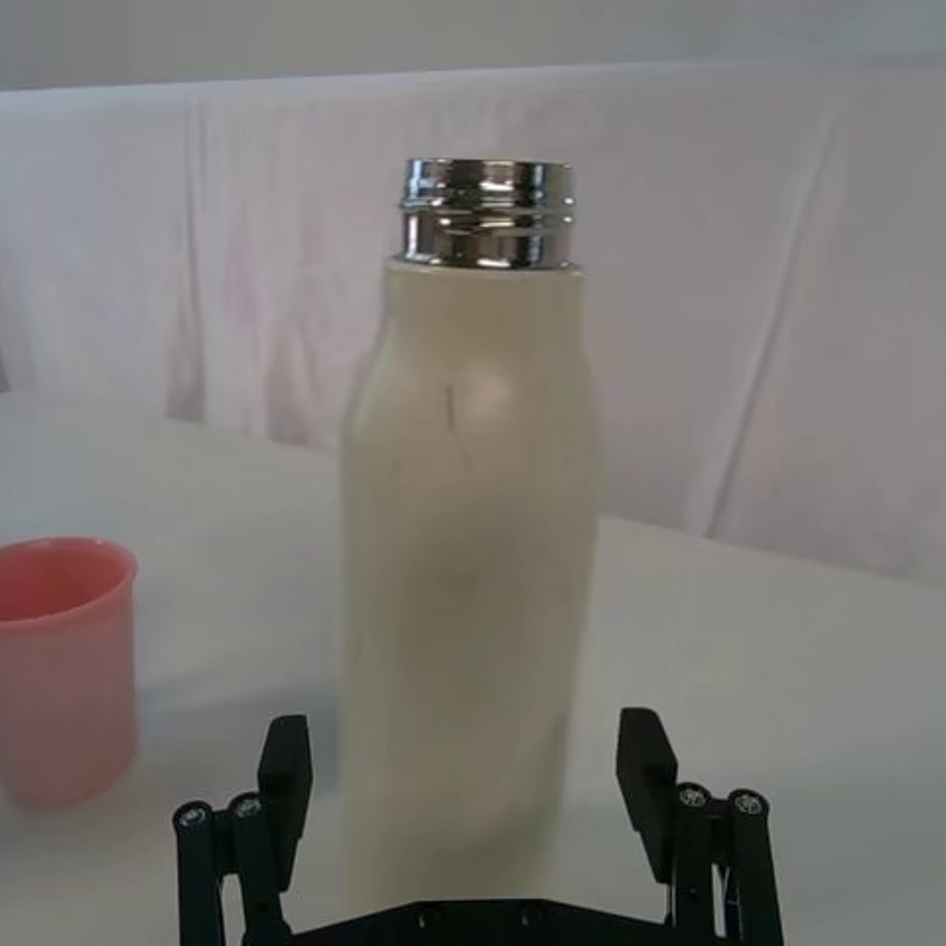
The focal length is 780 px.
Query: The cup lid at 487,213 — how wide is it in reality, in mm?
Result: 21 millimeters wide.
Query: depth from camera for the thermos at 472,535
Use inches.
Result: That's 6.8 inches.
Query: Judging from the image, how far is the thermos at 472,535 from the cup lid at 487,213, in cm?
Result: Roughly 6.9 centimeters.
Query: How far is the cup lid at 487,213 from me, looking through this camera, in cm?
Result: That's 16.2 centimeters.
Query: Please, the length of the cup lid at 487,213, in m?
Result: Looks like 0.037 meters.
